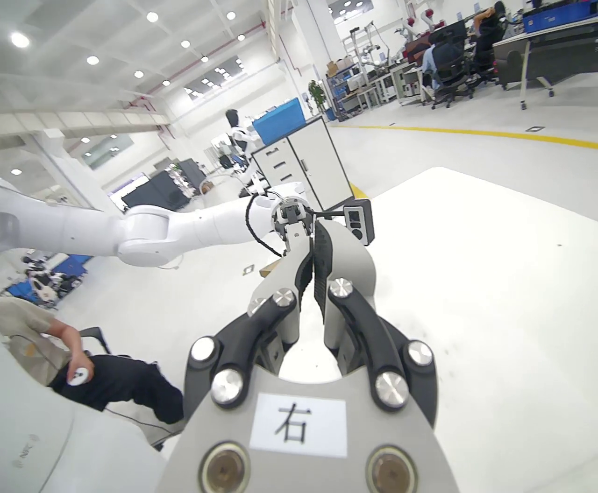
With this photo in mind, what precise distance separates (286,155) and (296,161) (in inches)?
4.20

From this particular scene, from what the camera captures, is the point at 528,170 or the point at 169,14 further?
the point at 169,14

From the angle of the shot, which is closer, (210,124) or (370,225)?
(370,225)

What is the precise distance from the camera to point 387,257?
46.6 centimetres

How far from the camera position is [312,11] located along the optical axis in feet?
16.109

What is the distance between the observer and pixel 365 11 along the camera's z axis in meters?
5.255

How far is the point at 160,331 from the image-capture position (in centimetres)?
219.3

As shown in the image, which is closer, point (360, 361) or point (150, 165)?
point (360, 361)

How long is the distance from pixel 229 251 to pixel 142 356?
145.7cm

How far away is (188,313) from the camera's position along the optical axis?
7.201ft

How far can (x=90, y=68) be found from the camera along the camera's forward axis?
373.4 centimetres

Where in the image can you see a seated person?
(55, 345)

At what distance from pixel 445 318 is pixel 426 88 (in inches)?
189.92

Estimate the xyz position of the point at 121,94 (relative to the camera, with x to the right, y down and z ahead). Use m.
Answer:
(-4.557, -3.444, 5.072)

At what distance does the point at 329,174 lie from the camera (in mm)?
2184

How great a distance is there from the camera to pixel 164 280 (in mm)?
3276

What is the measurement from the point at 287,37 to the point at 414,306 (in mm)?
7610

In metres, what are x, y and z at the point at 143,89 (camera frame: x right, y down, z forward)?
(-4.304, -3.834, 5.541)
